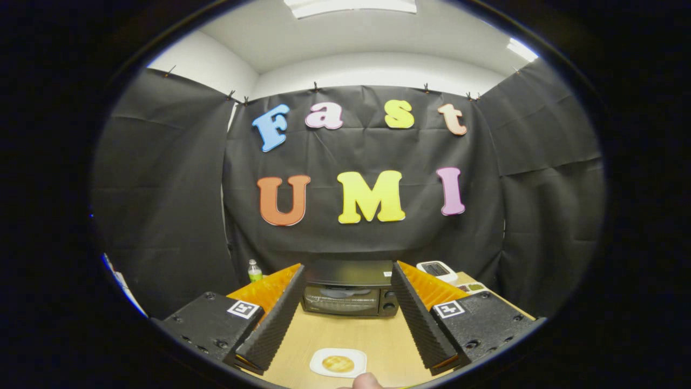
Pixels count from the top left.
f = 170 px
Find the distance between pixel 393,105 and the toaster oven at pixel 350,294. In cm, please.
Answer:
125
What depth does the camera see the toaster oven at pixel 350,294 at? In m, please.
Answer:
0.49
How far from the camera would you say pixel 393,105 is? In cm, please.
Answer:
101
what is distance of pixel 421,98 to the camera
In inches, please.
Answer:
40
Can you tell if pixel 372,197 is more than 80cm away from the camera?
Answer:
yes
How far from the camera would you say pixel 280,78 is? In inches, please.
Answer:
46
